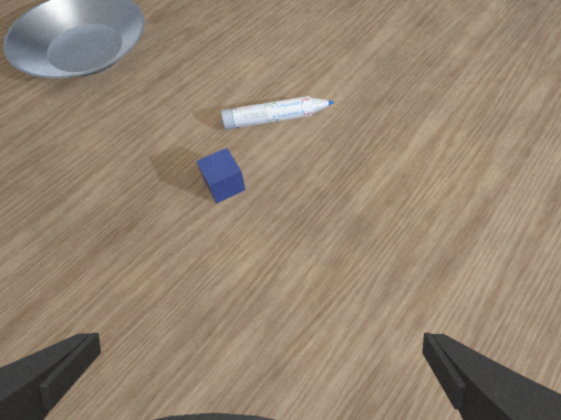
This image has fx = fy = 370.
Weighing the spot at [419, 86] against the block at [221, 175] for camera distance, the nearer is the block at [221, 175].
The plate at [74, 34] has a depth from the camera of forty-five centimetres.
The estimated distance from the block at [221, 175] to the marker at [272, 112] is nine centimetres.
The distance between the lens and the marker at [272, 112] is thirty-six centimetres.
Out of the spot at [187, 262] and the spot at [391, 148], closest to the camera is the spot at [187, 262].
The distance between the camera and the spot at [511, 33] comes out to forty-three centimetres.
